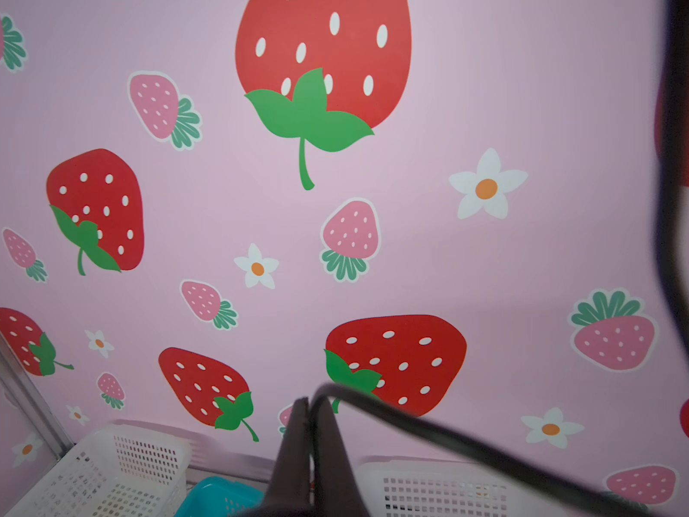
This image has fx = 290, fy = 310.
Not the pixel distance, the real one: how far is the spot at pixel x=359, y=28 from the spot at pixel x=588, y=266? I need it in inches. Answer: approx 11.9 in
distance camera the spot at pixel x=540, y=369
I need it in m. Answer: About 0.363 m.
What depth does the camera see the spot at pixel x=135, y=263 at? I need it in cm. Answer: About 41.0 cm from the camera.
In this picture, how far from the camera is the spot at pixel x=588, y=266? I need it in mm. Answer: 308 mm.
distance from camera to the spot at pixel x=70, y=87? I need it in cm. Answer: It's about 31.8 cm away.
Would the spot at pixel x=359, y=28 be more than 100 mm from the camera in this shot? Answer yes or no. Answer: Yes
